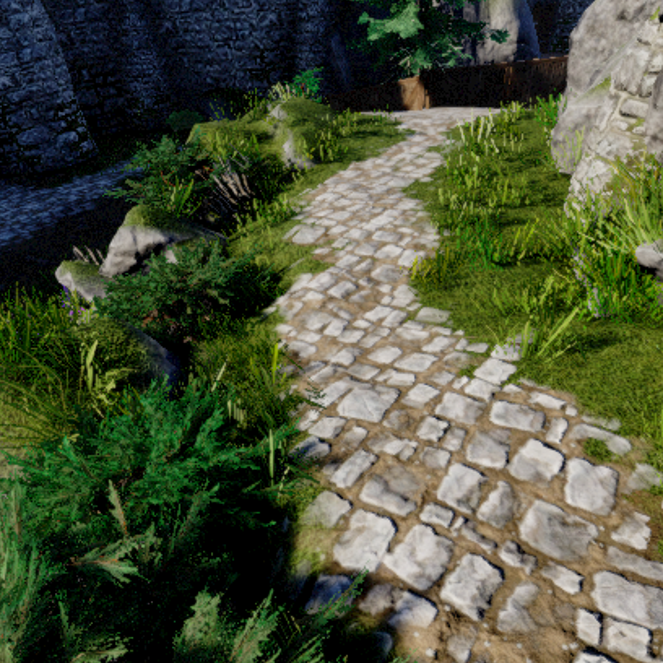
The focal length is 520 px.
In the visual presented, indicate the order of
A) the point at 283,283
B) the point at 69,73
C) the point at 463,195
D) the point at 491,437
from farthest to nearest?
the point at 69,73, the point at 463,195, the point at 283,283, the point at 491,437

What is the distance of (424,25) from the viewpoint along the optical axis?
18589 mm

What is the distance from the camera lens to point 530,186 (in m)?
8.71

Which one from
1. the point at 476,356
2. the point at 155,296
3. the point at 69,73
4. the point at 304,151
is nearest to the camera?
the point at 476,356

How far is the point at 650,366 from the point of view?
4.37 m

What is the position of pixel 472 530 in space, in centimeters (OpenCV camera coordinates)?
(85, 122, 322)

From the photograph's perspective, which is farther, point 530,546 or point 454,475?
point 454,475

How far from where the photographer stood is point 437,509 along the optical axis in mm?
3363

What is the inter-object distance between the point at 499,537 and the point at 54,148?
22669 mm

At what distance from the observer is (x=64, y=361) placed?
4802 millimetres

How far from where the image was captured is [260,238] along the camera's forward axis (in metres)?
8.04

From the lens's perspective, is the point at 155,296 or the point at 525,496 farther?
the point at 155,296

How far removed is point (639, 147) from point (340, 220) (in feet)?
12.8

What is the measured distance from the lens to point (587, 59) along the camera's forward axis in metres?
11.2

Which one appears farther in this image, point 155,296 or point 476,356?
point 155,296

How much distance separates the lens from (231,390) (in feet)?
14.1

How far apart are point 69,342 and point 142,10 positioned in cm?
2411

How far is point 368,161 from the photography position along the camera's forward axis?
10.7m

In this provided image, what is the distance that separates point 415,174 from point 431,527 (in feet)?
25.7

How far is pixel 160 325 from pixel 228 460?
9.08ft

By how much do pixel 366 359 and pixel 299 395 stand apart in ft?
2.56

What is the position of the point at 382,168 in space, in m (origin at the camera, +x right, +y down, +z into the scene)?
(0.98, -3.20, 10.29)

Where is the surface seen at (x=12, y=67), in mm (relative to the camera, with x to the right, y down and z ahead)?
(-11664, -9606, 18477)
